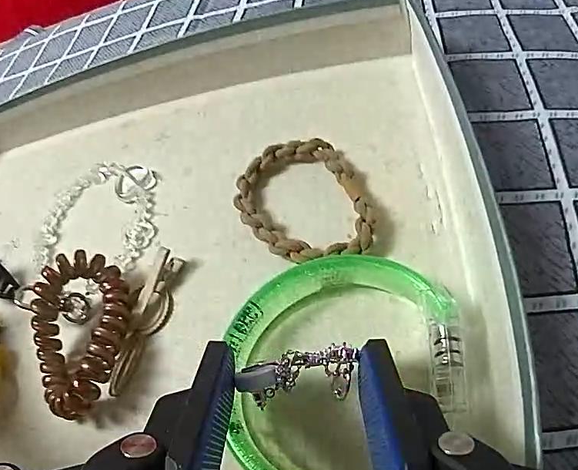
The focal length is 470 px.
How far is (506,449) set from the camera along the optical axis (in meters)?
0.100

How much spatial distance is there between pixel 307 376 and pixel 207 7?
0.877ft

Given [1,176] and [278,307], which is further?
[1,176]

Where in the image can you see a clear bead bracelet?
(75, 197)

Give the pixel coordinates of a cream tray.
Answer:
[430,82]

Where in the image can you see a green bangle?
[330,282]

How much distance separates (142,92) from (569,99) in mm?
211

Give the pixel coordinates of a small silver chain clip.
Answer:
(297, 360)

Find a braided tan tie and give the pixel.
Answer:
(307, 205)

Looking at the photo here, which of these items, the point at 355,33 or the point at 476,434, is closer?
the point at 476,434

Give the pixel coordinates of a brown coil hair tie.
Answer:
(82,328)

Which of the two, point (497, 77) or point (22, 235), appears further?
point (22, 235)

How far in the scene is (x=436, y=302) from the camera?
0.136 meters

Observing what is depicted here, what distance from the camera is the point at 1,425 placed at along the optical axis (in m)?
0.156

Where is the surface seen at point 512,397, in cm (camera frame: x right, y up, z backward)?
(5.3, -3.9, -9.9)

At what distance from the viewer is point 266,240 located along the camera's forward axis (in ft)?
0.558

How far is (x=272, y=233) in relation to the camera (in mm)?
168

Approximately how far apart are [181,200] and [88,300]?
0.057m

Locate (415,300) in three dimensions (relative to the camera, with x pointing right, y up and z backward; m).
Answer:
(0.039, -0.020, -0.141)

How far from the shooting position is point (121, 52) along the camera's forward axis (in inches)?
11.91

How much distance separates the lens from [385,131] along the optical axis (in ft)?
0.626

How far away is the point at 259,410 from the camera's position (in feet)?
0.446

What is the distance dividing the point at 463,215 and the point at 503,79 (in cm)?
8.7
